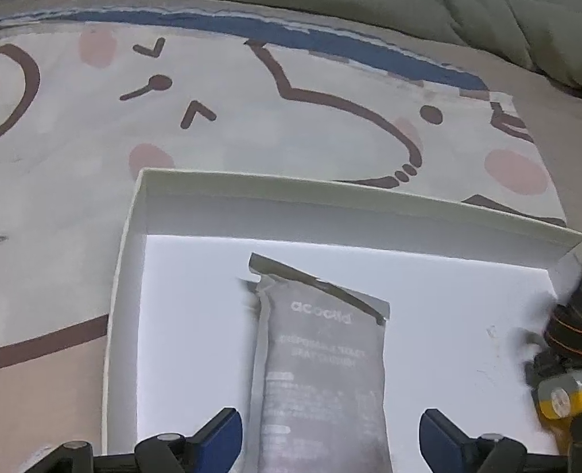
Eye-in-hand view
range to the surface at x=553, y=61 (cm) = 57.1
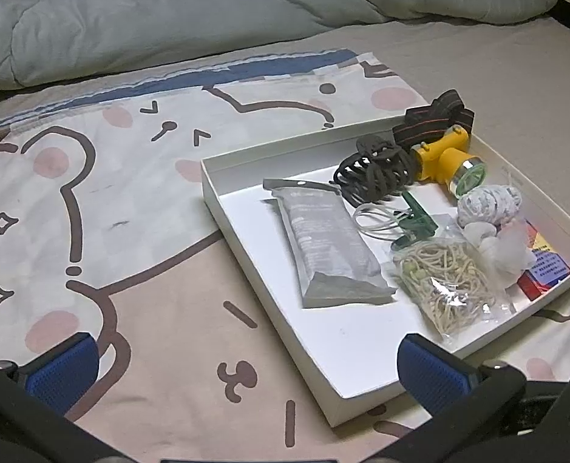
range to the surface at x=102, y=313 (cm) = 34.7
